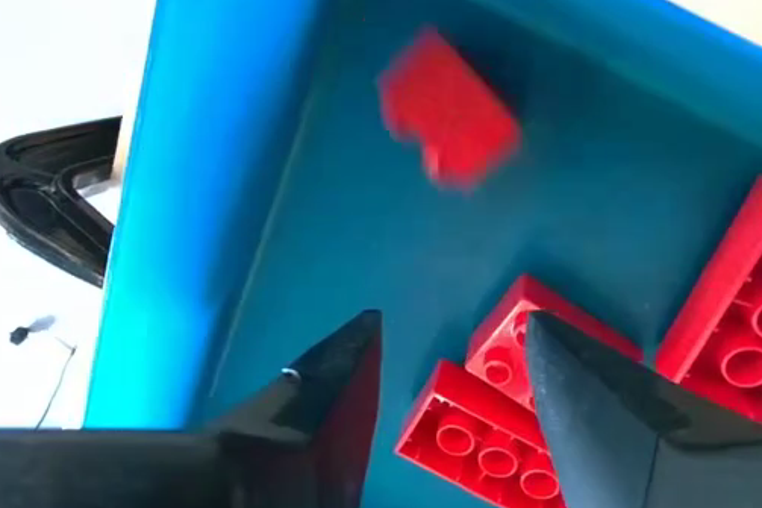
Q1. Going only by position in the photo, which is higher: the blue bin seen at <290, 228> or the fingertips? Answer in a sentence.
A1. In the photo, the blue bin seen at <290, 228> appears higher than the fingertips.

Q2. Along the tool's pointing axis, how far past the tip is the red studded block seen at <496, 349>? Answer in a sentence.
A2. Moving straight along its axis, the tool tip reaches the level of the red studded block seen at <496, 349> after 3.7 cm.

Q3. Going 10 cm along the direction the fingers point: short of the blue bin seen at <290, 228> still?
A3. No.

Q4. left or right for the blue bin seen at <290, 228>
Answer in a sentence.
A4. In this image, the blue bin seen at <290, 228> sits on the gripper's left.

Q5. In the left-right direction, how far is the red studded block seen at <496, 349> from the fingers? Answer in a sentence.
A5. Measured sideways from the fingers, the position of the red studded block seen at <496, 349> is 1.4 cm to the right.

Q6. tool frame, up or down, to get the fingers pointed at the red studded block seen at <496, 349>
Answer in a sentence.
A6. In the gripper frame, the vertical direction toward the red studded block seen at <496, 349> is down.

